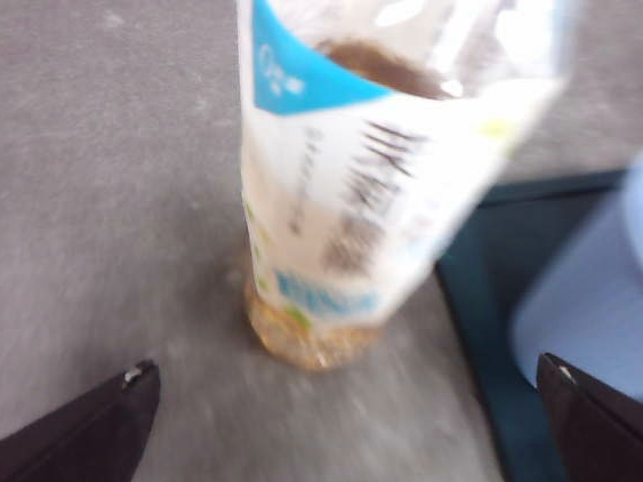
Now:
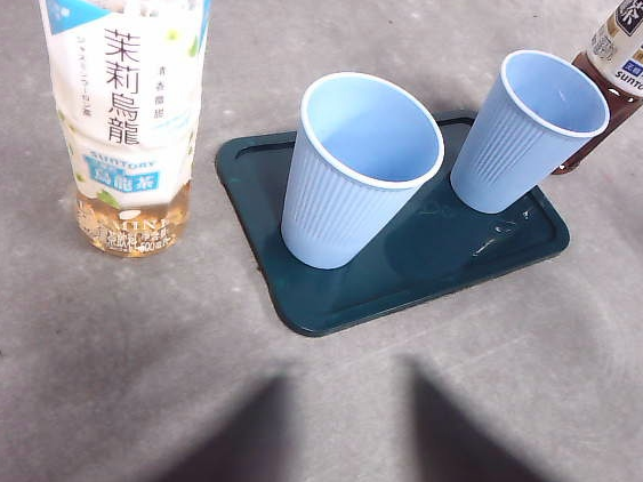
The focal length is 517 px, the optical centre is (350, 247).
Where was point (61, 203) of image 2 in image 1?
[229, 279]
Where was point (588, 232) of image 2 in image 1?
out of view
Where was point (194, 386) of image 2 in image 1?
out of view
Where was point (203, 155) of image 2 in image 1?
hidden
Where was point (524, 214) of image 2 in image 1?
out of view
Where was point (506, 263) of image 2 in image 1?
out of view
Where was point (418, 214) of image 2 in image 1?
out of view
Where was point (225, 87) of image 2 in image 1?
hidden
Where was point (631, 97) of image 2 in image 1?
out of view
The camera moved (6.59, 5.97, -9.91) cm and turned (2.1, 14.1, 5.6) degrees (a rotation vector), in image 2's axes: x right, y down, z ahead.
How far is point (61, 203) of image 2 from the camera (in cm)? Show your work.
Same point in image 1: (229, 279)
Lens distortion: small
Corrected for the turn = (229, 279) rotated by (-2.1, -14.1, -5.6) degrees = (88, 322)
Shift in y = 322 - 203 = 119 px
Pixels from centre = 322 - 247 = 75 px
Depth = (focal length × move down - pixels from centre × move ahead) / shift = (517 × 5.97 - 75 × (-9.91)) / 119 = (3086.49 - (-743.25)) / 119 = 3829.74 / 119 = 32.2 cm
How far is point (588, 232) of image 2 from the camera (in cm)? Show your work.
Same point in image 1: out of view, so can't triangulate
Depth by eye ≈ 47.0 cm
